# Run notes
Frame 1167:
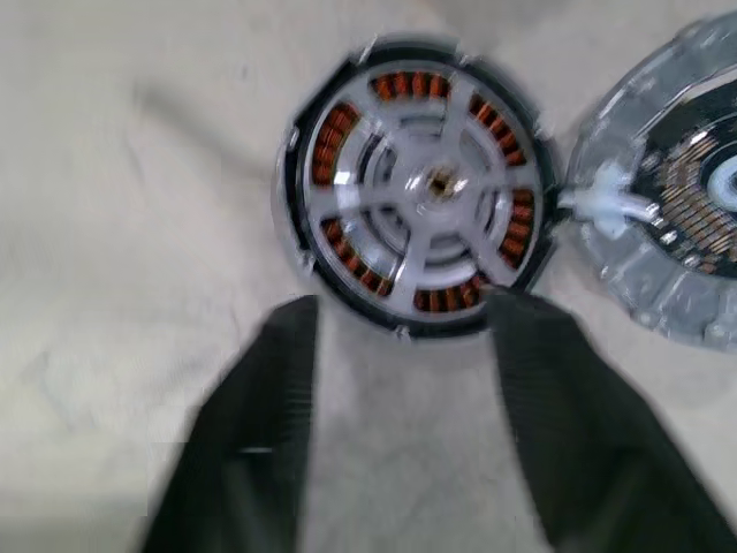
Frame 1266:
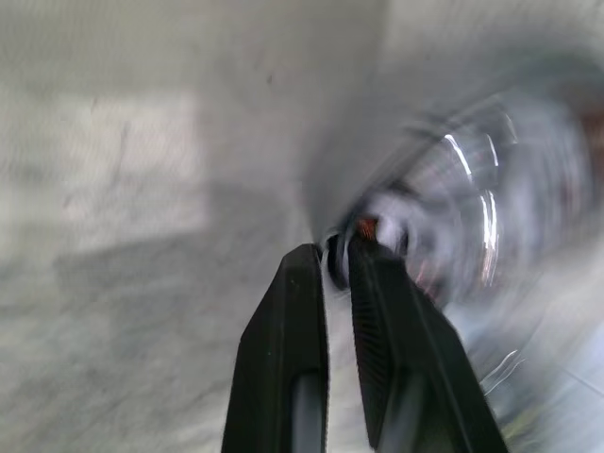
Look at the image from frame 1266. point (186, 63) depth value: 8 cm
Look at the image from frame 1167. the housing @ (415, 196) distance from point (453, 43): 7 cm
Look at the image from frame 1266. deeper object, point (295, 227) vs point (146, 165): point (295, 227)
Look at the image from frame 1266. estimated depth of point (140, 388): 10 cm
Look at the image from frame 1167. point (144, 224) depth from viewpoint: 15 cm
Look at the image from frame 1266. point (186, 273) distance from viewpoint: 9 cm
